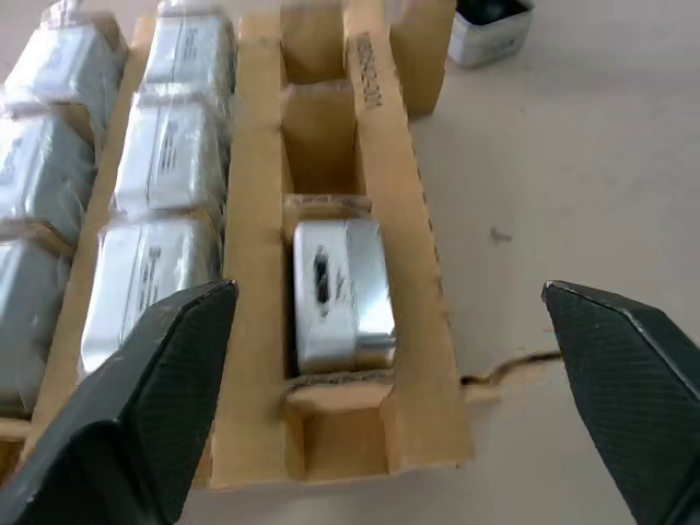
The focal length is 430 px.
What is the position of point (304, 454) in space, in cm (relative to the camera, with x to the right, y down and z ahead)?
(-1.2, 5.0, 11.4)

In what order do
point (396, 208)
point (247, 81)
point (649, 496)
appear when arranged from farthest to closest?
point (247, 81) → point (396, 208) → point (649, 496)

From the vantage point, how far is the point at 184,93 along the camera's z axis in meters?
0.138

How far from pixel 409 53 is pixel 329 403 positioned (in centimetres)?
14.4

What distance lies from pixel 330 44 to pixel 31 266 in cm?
13.3

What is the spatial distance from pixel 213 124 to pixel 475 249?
10.3cm

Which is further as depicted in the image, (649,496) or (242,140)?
(242,140)

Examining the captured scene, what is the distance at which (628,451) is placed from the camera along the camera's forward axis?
2.78 inches

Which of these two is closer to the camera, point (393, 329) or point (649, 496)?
point (649, 496)

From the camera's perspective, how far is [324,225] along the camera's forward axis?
0.115 m

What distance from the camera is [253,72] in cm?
16.1

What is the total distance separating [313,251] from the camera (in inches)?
4.41

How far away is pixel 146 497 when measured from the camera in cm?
6.1

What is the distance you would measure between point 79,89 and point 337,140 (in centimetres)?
8.9

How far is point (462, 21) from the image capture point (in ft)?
0.660

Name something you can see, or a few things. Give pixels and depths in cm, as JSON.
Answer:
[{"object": "cardboard divider tray", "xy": [374, 131], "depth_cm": 14.5}]

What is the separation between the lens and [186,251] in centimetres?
11.0

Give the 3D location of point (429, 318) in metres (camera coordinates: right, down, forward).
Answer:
(0.021, 0.014, 0.112)
